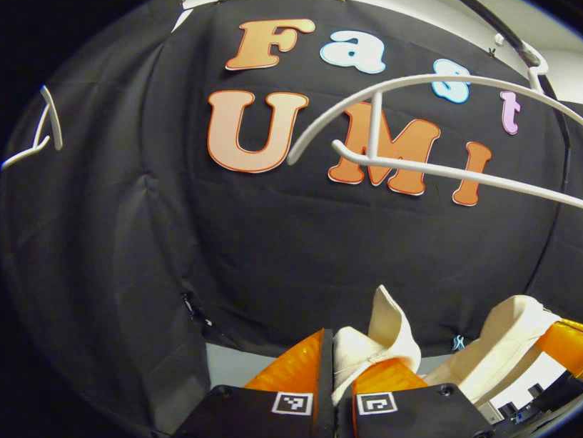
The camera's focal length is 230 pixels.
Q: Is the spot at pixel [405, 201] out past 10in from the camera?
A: Yes.
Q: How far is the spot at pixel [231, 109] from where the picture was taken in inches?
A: Estimated at 25.6in.
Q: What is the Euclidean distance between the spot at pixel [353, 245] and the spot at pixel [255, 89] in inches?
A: About 27.3in.
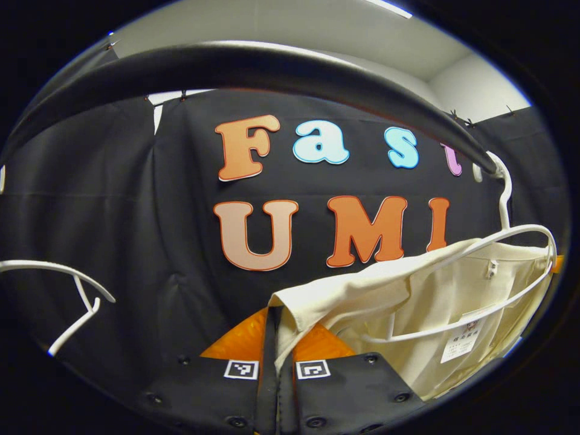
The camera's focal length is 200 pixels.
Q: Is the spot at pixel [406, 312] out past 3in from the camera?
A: Yes.
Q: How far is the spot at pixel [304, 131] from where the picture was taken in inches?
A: Estimated at 29.2in.
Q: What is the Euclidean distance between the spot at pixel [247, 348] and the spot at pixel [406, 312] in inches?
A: About 6.7in.
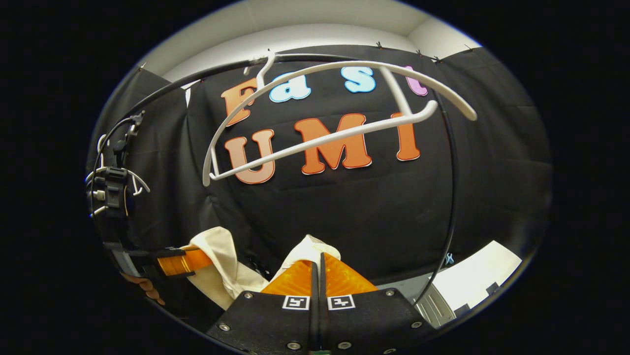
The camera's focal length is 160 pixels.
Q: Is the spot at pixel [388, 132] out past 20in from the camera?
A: Yes.
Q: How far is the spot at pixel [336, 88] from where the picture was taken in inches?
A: Estimated at 28.8in.
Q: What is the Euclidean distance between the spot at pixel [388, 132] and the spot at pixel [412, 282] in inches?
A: About 46.0in.
